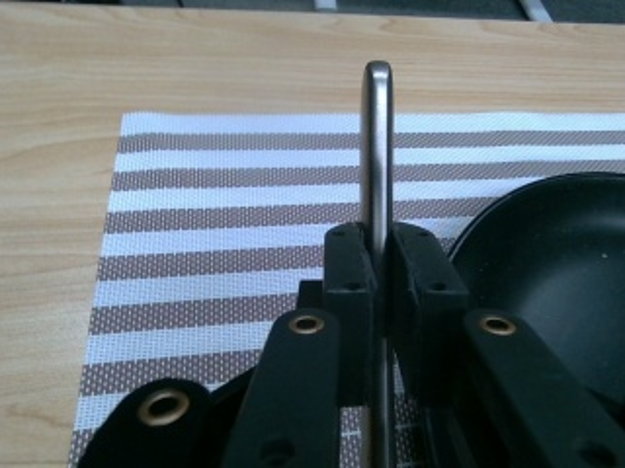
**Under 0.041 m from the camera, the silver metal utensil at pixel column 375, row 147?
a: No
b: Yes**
a

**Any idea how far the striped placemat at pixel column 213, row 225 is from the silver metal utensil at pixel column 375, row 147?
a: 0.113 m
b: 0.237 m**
a

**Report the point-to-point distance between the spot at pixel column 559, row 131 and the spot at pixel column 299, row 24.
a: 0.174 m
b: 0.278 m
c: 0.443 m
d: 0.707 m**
a

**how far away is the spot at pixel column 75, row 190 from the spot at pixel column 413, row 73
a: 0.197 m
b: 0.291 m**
a

